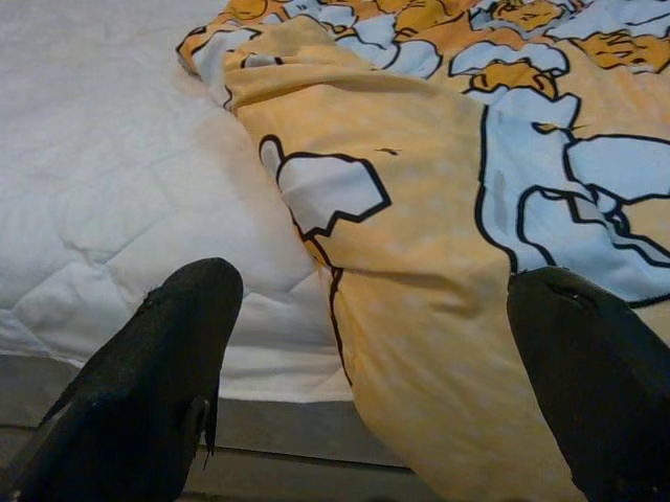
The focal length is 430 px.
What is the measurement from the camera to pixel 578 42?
54.9cm

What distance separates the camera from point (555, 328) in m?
0.08

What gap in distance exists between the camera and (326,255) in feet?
1.06

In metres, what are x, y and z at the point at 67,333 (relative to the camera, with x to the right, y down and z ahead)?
(-0.263, 0.077, 0.405)

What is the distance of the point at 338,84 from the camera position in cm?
38.0

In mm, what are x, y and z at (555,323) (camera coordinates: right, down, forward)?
(42, 14, 82)

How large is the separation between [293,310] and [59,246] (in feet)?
0.81

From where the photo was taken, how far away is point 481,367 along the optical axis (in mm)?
294

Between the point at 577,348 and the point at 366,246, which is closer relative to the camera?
the point at 577,348

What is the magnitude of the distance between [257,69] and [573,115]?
12.61 inches

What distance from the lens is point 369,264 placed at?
0.30m

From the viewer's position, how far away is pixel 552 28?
59.8 cm

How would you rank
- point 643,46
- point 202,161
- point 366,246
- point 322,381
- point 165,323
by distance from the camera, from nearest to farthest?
point 165,323 → point 366,246 → point 322,381 → point 202,161 → point 643,46

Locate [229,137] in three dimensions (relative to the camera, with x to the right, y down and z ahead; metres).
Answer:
(-0.123, -0.129, 0.469)

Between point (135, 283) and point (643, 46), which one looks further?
point (643, 46)

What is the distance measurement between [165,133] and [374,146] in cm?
28.8

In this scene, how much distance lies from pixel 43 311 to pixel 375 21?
59.8 centimetres

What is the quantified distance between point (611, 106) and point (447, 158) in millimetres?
233

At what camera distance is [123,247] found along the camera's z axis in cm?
40.0

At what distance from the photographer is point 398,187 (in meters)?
0.31

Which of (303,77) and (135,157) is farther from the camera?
(135,157)

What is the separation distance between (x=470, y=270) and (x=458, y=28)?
48.4 centimetres

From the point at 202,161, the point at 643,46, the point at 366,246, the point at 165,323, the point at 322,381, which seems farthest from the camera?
the point at 643,46
